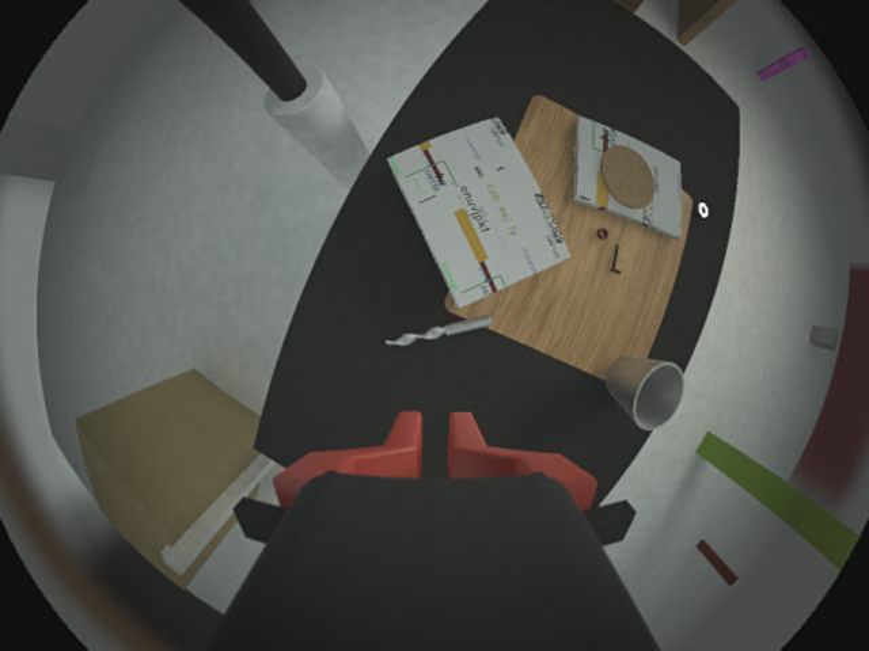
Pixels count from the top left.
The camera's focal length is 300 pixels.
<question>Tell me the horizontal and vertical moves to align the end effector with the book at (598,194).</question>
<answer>18.9 cm right; 16.2 cm up</answer>
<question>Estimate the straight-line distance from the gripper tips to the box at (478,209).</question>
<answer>21.4 cm</answer>
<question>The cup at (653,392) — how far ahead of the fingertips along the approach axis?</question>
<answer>18.8 cm</answer>
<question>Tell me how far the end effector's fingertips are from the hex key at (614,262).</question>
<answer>31.9 cm</answer>
